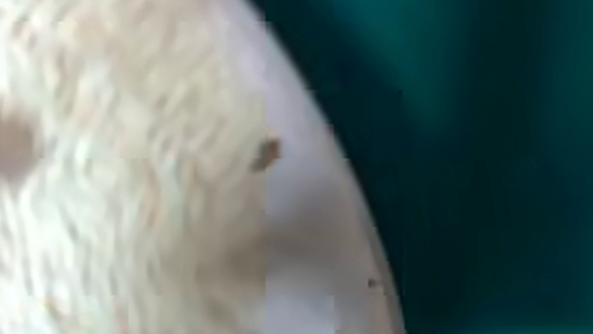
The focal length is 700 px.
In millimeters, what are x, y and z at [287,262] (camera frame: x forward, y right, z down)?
(104, -1, 14)

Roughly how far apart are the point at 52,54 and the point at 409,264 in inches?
2.32

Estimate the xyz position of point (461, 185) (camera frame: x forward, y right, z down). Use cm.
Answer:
(9.4, 2.3, 0.3)

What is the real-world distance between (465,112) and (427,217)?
16 millimetres

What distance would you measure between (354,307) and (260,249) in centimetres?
1.6

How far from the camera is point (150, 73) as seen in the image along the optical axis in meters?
0.10

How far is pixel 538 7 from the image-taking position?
0.273 feet

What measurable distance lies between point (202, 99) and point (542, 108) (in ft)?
0.15

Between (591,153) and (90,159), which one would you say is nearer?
(591,153)

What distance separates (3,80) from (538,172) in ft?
0.25

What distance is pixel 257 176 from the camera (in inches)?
4.01

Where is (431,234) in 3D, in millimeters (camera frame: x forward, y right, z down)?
(98, 19, 10)

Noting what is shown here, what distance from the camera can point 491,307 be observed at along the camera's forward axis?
0.10m

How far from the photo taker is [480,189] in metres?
0.09

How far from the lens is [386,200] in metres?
0.10

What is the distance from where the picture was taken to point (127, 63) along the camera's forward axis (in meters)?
0.10

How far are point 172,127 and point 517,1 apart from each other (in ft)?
0.17

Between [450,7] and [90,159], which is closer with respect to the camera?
[450,7]

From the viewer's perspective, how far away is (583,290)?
0.307 ft

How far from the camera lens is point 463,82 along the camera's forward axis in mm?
89
